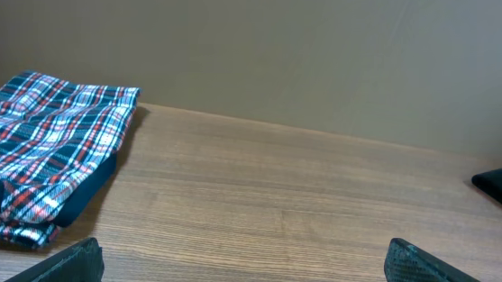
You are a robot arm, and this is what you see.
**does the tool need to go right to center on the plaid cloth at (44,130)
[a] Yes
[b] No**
b

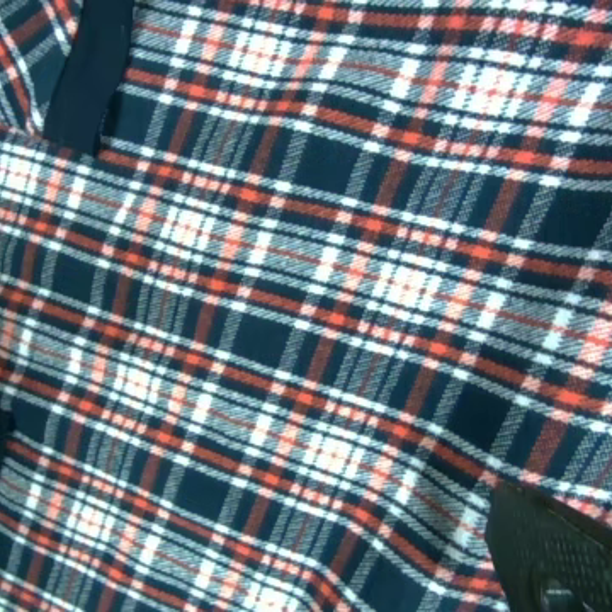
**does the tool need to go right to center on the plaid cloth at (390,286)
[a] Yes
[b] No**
a

